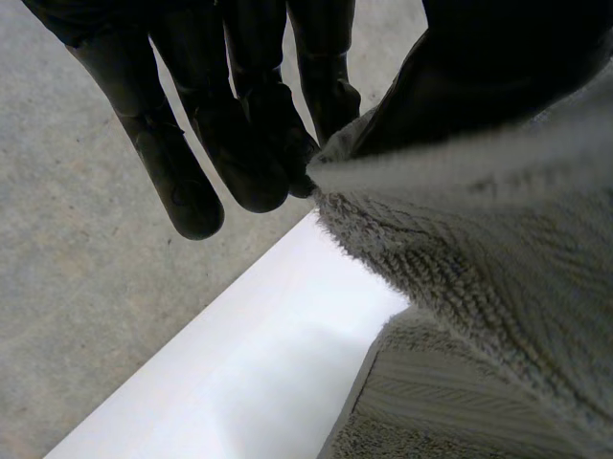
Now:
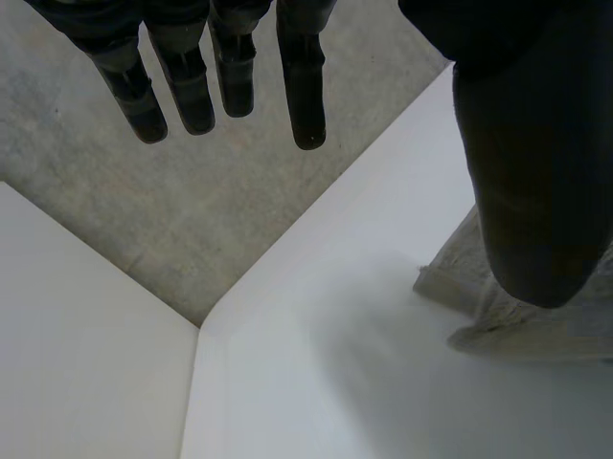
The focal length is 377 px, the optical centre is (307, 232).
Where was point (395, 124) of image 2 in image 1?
[267, 255]
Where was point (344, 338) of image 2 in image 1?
out of view
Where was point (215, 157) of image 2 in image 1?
[40, 283]
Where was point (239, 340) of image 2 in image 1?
out of view
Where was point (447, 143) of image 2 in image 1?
[319, 292]
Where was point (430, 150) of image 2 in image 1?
[301, 297]
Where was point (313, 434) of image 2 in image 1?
out of view
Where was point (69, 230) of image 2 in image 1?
out of view
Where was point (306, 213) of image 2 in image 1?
[158, 355]
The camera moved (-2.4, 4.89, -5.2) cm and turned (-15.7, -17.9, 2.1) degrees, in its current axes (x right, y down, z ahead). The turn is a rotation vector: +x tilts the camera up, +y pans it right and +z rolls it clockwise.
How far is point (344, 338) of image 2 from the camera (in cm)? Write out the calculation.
In image 1: out of view, so can't triangulate
Estimated depth ≈ 27.5 cm
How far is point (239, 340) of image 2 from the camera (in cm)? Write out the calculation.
In image 1: out of view, so can't triangulate
Estimated depth ≈ 42.0 cm
